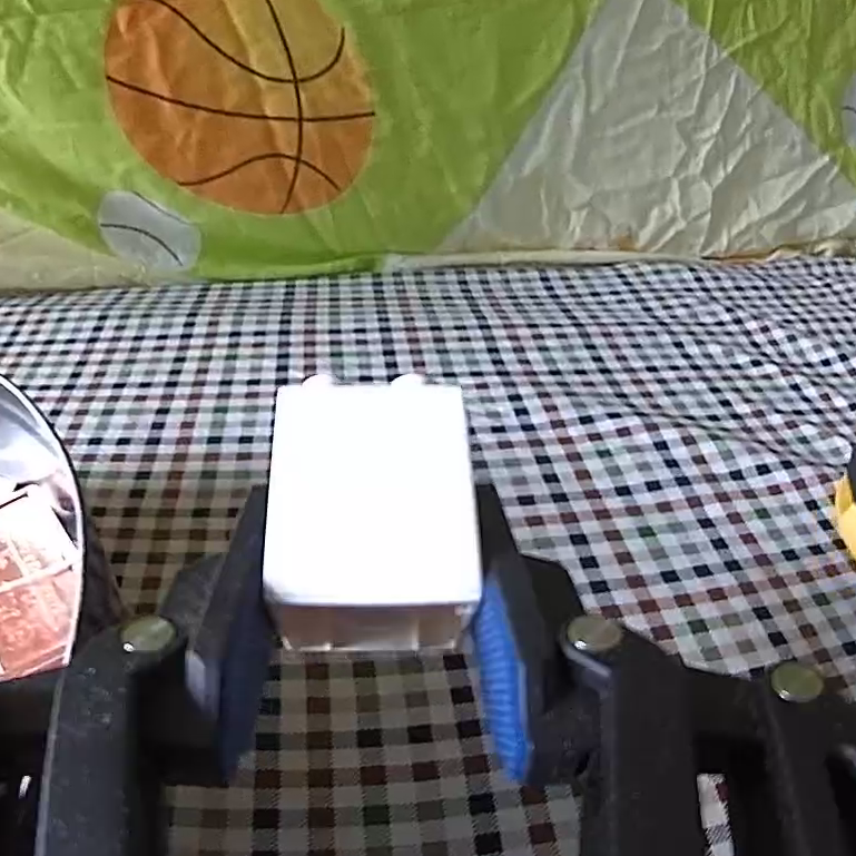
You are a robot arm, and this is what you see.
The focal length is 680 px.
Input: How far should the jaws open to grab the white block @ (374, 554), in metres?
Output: ~0.031 metres
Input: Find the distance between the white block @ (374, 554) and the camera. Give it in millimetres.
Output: ~95 millimetres
